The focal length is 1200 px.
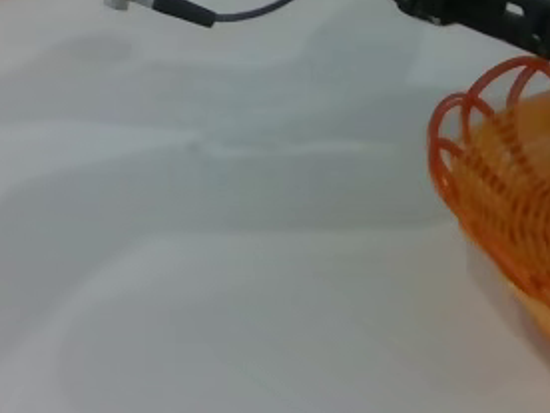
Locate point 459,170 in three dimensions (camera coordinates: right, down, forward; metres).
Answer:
(0.059, -0.012, 0.388)

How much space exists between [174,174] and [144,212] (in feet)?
0.097

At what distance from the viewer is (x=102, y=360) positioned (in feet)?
1.286

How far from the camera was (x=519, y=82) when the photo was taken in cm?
40.8

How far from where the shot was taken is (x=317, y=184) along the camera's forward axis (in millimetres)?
464

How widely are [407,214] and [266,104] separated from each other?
0.122 m

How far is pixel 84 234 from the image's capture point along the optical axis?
0.466 metres

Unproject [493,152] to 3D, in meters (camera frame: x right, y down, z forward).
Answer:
(0.072, -0.018, 0.400)

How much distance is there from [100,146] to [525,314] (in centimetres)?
22.9

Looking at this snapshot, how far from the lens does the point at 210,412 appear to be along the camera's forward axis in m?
0.360

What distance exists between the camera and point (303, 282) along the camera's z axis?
408 mm

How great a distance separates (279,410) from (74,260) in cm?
12.9

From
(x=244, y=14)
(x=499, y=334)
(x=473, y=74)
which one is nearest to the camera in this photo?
(x=499, y=334)

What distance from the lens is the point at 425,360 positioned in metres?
0.360

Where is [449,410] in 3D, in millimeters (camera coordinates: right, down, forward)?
(48, 56, 341)

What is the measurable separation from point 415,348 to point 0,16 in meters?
0.433

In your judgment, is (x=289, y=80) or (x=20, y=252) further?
(x=289, y=80)

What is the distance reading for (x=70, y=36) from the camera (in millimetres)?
659

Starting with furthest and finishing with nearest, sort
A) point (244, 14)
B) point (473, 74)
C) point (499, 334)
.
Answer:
point (244, 14) > point (473, 74) > point (499, 334)

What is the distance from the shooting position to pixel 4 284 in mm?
445

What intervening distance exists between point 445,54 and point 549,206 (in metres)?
0.160

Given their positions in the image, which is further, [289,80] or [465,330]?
[289,80]
